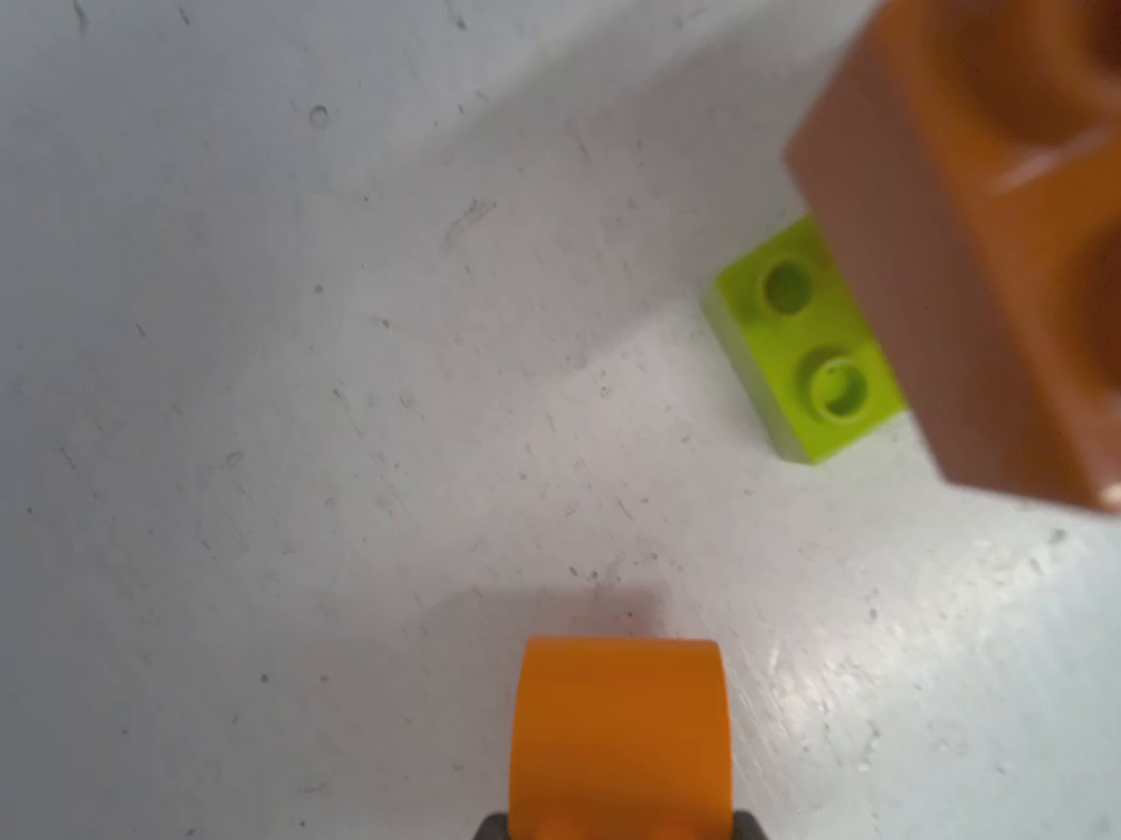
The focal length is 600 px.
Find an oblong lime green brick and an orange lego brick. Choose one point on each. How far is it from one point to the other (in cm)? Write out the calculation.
Oblong lime green brick: pixel (779, 305), depth ~ 9.0 cm
Orange lego brick: pixel (622, 752), depth ~ 8.1 cm
Offset in the image plane ~ 6.3 cm
Depth offset = 9.0 - 8.1 = 0.9 cm
Total distance = sqrt(offset in the image plane**2 + depth offset**2) = sqrt(6.3**2 + 0.9**2) = 6.4 cm
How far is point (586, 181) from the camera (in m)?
0.11
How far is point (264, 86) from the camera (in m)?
0.11
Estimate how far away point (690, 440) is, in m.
0.11
